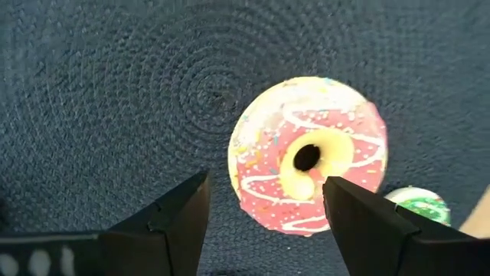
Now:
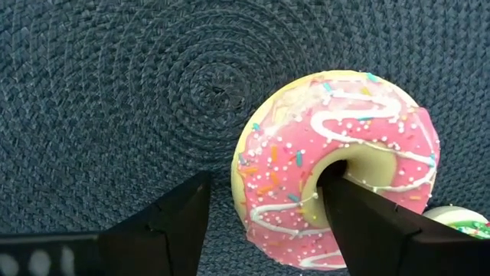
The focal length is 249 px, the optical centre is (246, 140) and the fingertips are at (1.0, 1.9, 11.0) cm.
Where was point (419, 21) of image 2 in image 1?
[370, 40]
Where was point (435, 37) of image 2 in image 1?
[384, 52]
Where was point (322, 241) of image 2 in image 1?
[299, 209]
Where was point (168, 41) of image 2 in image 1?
[180, 59]
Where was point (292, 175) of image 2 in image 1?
[271, 153]
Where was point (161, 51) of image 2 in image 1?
[174, 66]
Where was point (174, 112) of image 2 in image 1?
[184, 112]
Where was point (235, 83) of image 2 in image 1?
[230, 90]
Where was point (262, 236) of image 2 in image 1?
[250, 203]
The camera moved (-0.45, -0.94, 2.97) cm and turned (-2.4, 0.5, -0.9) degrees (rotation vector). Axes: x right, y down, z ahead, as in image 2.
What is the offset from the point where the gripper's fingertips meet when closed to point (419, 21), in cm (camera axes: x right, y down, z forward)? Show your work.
Match in image 1: (370, 40)
Lens distortion: small
Without the rotation = (370, 40) rotated by (2.4, -0.5, 0.9) degrees = (371, 30)
Shift in x = 371 − 419 = -48 px
Pixels from centre = 371 − 246 = 125 px
Depth = (focal length × move right − pixels from centre × move ahead) ÷ shift = (249 × (-0.45) − 125 × 2.97) ÷ (-48) = (-112.05 − 371.25) ÷ (-48) = -483.3 ÷ (-48) = 10.1 cm
Right of the camera = (x − centre x) × depth ÷ focal length = (419 − 246) × 10.1 ÷ 249 = 7.0 cm
Down from the camera = (y − centre y) × depth ÷ focal length = (21 − 140) × 10.1 ÷ 249 = -4.8 cm
From the fingertips = (right, down, depth) − fingertips = (7.0, -4.8, 10.1) − (1.0, 1.9, 11.0) = (6.0, -6.7, -0.9) cm
Would the fingertips close on that exact spot? no
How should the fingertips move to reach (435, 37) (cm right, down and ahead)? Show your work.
Match in image 1: (384, 52)
Lens distortion: small
Without the rotation = (384, 52) rotated by (2.4, -0.5, 0.9) degrees = (385, 43)
Shift in x = 385 − 435 = -50 px
Pixels from centre = 385 − 246 = 139 px
Depth = (focal length × move right − pixels from centre × move ahead) ÷ shift = (249 × (-0.45) − 139 × 2.97) ÷ (-50) = (-112.05 − 412.83) ÷ (-50) = -524.88 ÷ (-50) = 10.5 cm
Right of the camera = (x − centre x) × depth ÷ focal length = (435 − 246) × 10.5 ÷ 249 = 8.0 cm
Down from the camera = (y − centre y) × depth ÷ focal length = (37 − 140) × 10.5 ÷ 249 = -4.3 cm
From the fingertips = (right, down, depth) − fingertips = (8.0, -4.3, 10.5) − (1.0, 1.9, 11.0) = (7.0, -6.2, -0.5) cm
Would the fingertips close on that exact spot? no
